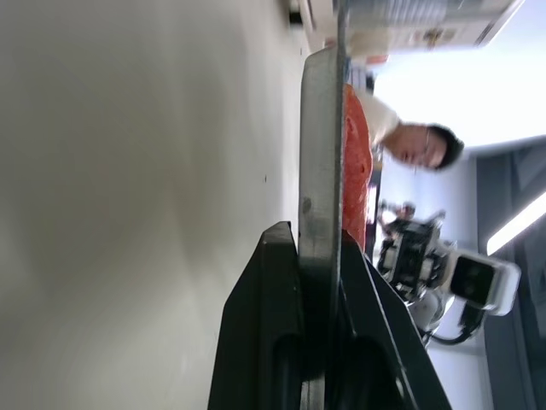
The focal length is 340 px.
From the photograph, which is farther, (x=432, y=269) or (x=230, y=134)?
(x=432, y=269)

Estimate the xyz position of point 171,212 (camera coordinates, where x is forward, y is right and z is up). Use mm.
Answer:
(125, -38, -2)

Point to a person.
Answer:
(419, 146)

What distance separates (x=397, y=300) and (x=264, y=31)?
192 millimetres

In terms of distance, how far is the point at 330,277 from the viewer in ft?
0.208

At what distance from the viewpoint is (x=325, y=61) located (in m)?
0.065

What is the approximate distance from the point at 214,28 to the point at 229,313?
5.05 inches

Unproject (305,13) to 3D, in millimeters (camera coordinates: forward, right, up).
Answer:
(253, 25, 147)

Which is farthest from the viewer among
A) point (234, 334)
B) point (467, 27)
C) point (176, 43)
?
point (467, 27)

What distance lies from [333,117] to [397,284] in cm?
34.6

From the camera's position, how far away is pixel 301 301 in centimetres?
6.2

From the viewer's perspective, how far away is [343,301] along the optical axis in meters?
0.062

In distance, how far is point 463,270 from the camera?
345mm

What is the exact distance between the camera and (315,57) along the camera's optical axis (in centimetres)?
6.7

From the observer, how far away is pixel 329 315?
0.063 meters

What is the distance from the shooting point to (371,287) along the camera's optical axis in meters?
0.064

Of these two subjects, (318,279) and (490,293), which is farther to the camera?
(490,293)
